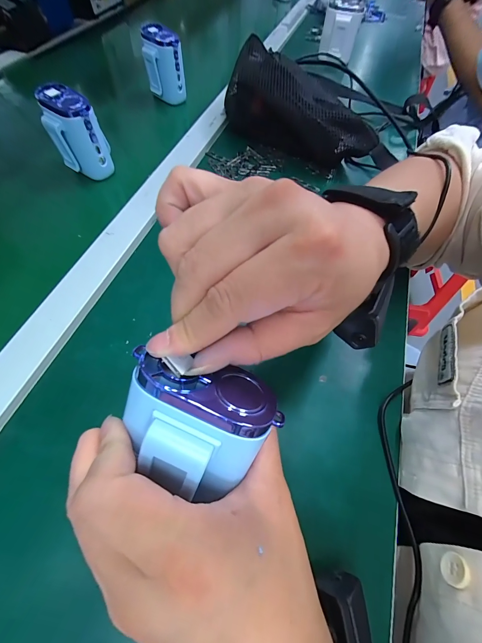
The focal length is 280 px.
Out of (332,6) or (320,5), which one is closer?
(332,6)

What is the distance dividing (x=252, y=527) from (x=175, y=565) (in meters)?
0.034

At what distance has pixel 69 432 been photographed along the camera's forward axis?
0.221 meters

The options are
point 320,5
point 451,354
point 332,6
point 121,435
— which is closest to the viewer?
point 121,435

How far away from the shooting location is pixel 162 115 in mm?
492

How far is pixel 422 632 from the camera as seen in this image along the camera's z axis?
0.159 m

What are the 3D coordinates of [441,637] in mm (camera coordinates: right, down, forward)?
(101, 160, 140)

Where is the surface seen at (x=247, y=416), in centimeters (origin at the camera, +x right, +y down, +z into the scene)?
(0.3, 4.0, 11.6)

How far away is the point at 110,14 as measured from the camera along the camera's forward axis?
67.8 cm

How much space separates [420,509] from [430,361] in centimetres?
10.2

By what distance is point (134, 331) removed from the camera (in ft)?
0.845

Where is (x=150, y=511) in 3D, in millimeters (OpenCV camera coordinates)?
(-32, 67, 98)

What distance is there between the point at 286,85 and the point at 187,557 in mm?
458

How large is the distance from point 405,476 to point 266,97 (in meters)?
0.433

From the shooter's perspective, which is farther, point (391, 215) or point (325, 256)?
point (391, 215)

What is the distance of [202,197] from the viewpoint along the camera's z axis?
13.6cm

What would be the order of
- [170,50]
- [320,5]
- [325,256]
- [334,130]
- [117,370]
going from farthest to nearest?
[320,5]
[170,50]
[334,130]
[117,370]
[325,256]

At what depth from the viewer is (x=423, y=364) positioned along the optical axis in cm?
22.5

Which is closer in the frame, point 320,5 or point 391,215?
point 391,215

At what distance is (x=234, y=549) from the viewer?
0.101m

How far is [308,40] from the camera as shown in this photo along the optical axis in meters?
0.654

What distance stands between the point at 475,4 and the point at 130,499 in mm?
899

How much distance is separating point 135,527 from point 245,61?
565 millimetres
